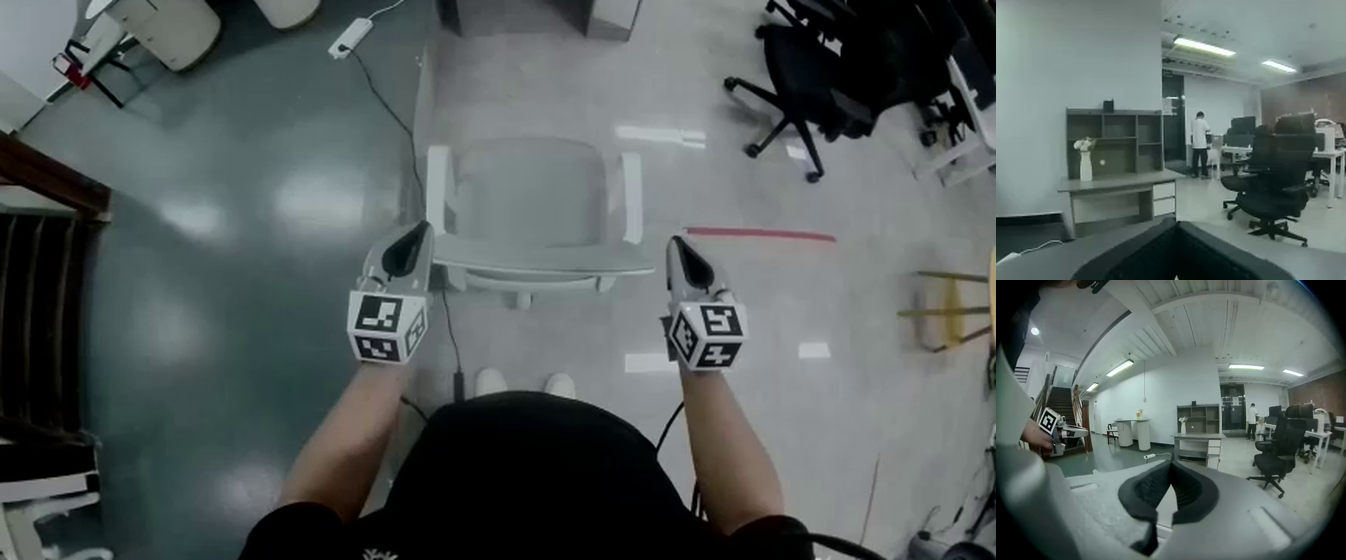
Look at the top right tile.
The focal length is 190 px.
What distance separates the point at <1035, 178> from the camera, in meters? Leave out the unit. 1.50
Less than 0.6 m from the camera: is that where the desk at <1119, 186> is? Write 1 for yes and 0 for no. 0
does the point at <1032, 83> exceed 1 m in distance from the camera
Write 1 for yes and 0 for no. 1
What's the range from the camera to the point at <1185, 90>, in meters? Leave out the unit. 5.20
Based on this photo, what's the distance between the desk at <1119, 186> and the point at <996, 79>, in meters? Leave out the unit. 1.44
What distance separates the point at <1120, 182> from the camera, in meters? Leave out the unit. 1.48
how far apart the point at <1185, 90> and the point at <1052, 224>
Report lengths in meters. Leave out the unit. 4.51
